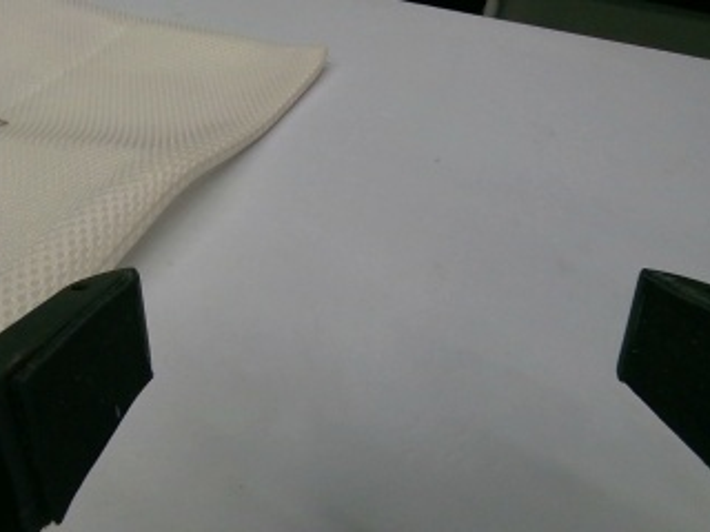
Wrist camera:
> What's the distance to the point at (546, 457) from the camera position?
Roughly 15.6 centimeters
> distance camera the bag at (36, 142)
Roughly 24.1 centimeters
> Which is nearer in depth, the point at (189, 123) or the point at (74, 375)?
The point at (74, 375)
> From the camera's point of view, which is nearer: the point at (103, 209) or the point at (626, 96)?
The point at (103, 209)
